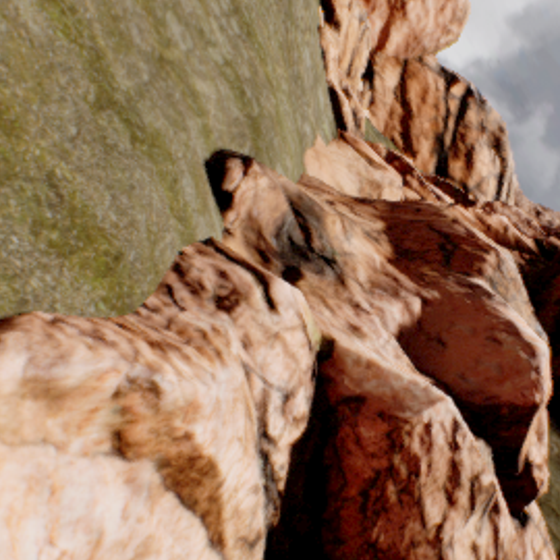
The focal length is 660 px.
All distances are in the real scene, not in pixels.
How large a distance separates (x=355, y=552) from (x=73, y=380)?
6.57m

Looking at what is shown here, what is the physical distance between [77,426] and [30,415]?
0.68m

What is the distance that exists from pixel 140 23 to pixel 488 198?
5494 cm

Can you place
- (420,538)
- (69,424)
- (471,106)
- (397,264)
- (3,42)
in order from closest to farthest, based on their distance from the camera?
(69,424)
(3,42)
(420,538)
(397,264)
(471,106)

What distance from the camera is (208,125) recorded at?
49.2ft

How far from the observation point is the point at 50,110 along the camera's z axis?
993 cm

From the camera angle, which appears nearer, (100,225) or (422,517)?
(100,225)

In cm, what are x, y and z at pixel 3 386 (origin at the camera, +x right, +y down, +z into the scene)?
(-245, 98, 690)

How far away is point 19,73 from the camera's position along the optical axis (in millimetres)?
9655

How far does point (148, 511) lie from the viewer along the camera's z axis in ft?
27.8

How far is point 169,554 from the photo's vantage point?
865 cm

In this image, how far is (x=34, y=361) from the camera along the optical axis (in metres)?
7.36

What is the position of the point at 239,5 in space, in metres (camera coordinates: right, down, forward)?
(-0.97, -7.82, 19.38)

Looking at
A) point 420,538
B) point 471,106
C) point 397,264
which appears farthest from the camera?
point 471,106

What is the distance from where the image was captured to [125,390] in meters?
7.93

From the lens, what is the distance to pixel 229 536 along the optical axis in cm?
988

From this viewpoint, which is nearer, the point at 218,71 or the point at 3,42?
the point at 3,42

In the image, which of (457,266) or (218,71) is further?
(457,266)

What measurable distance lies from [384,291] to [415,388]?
13.7 feet

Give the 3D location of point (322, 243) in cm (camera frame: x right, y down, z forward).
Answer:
(119, -91, 1669)

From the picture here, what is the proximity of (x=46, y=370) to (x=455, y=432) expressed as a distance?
8.03 m

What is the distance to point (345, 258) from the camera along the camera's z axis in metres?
16.9

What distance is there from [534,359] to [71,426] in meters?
11.1
